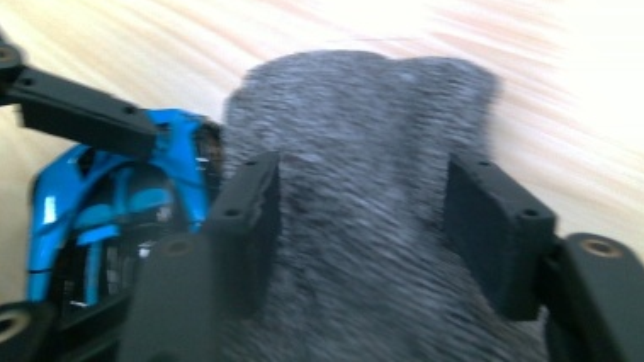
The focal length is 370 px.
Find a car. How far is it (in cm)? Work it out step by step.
Position in the image: (112, 199)
Edges: (29, 252), (221, 156)
Apparent size = √((221 − 29)² + (252 − 156)²) = 215 px
Real size ≈ 7.1 cm
Depth = focal length × real size ÷ apparent size = 370 × 7.1 ÷ 215 = 12.2 cm
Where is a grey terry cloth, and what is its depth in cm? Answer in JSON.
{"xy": [364, 118], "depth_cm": 12.8}
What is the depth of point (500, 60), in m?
0.166
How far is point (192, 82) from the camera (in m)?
0.181
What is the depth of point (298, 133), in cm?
12.0
